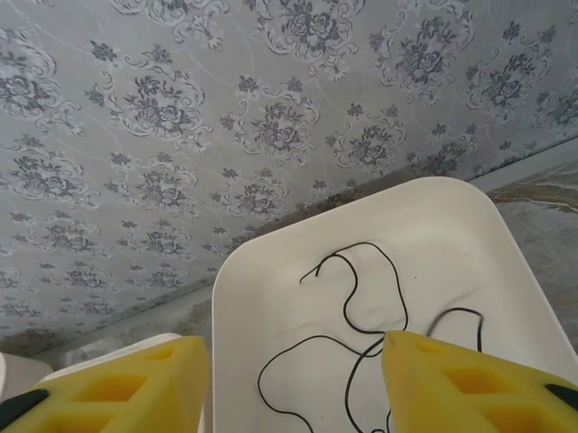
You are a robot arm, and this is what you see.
depth excess of point (293,212) over point (187,416) ... 11.3 in.
point (187,416) to point (562,382) dist ... 3.0 in.
sensor-to-point (562,382) distance ... 2.5 in.
